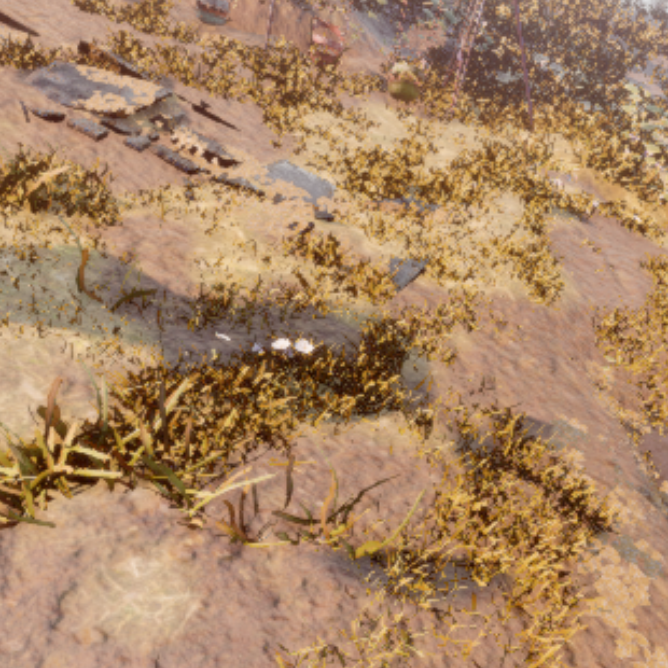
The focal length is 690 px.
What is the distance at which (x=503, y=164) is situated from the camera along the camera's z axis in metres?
19.0

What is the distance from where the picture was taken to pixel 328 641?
634 centimetres

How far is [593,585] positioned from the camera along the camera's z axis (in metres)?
7.62

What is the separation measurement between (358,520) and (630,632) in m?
3.46

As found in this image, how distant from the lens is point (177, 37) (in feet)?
71.1

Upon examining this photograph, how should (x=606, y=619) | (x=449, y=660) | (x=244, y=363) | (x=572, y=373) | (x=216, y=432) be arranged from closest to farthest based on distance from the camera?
(x=449, y=660) < (x=606, y=619) < (x=216, y=432) < (x=244, y=363) < (x=572, y=373)

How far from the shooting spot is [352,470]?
8459 millimetres

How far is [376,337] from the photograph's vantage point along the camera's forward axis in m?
10.9

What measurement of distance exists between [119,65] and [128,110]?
7.08 ft

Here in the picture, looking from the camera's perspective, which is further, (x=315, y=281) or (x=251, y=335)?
(x=315, y=281)

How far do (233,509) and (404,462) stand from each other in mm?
2725

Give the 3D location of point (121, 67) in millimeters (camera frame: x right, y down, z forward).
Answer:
(-4381, -5586, 17846)

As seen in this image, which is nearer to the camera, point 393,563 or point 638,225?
point 393,563

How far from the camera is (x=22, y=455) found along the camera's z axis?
675 cm

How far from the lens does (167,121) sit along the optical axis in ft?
52.7

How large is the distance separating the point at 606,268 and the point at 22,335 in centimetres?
1287

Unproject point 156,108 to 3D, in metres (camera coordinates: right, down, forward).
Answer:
(-3.58, -4.62, 17.17)

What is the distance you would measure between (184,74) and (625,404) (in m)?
13.2

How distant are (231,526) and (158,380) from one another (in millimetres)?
2361

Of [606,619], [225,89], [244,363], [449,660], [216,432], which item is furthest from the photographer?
[225,89]

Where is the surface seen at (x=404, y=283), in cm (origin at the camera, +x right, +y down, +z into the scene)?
(135, -86, 1295)

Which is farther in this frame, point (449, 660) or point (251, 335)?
point (251, 335)

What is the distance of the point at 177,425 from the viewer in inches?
323
